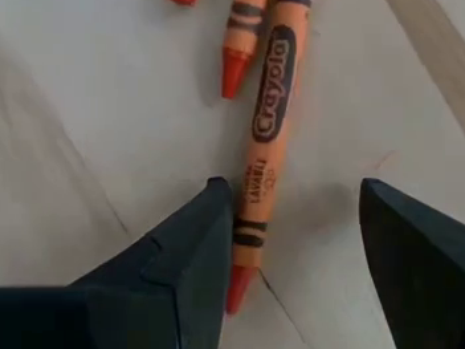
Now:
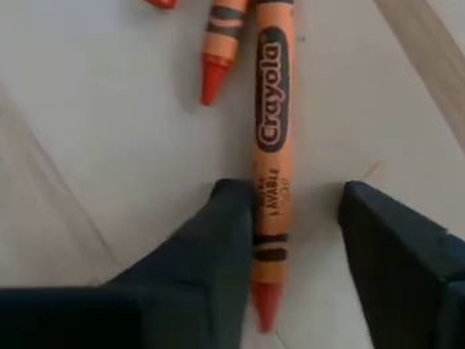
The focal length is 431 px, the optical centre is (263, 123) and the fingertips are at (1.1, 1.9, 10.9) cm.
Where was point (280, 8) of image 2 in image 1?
[294, 8]
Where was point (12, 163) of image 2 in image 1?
[39, 152]
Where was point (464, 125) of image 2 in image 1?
out of view
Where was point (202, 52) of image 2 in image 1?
[223, 46]
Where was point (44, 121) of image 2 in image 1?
[71, 112]
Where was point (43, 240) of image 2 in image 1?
[65, 224]
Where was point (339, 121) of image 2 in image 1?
[347, 115]
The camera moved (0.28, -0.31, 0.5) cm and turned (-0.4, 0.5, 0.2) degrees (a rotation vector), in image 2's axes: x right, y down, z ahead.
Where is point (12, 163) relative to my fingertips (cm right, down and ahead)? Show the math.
In image 1: (39, 152)
Lens distortion: small
Corrected for the turn = (39, 152) rotated by (0.4, -0.5, -0.2) degrees = (34, 150)
Shift in x = 34 − 12 = 22 px
Pixels from centre = 34 − 263 = -229 px
Depth = (focal length × move right − pixels from centre × move ahead) ÷ shift = (431 × 0.28 − (-229) × 0.5) ÷ 22 = (120.68 − (-114.5)) ÷ 22 = 235.18 ÷ 22 = 10.7 cm
Right of the camera = (x − centre x) × depth ÷ focal length = (12 − 263) × 10.7 ÷ 431 = -6.2 cm
Down from the camera = (y − centre y) × depth ÷ focal length = (163 − 123) × 10.7 ÷ 431 = 1.0 cm
From the fingertips = (right, down, depth) − fingertips = (-6.2, 1.0, 10.7) − (1.1, 1.9, 10.9) = (-7.3, -0.9, -0.2) cm
Between the fingers? no
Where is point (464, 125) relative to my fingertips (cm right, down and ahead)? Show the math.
In image 1: out of view, so can't triangulate
Estimated depth ≈ 10.4 cm
Right of the camera = (x − centre x) × depth ÷ focal length = (464 − 263) × 10.4 ÷ 431 = 4.9 cm
Down from the camera = (y − centre y) × depth ÷ focal length = (125 − 123) × 10.4 ÷ 431 = 0.0 cm
From the fingertips = (right, down, depth) − fingertips = (4.9, 0.0, 10.4) − (1.1, 1.9, 10.9) = (3.8, -1.9, -0.5) cm
Between the fingers? no
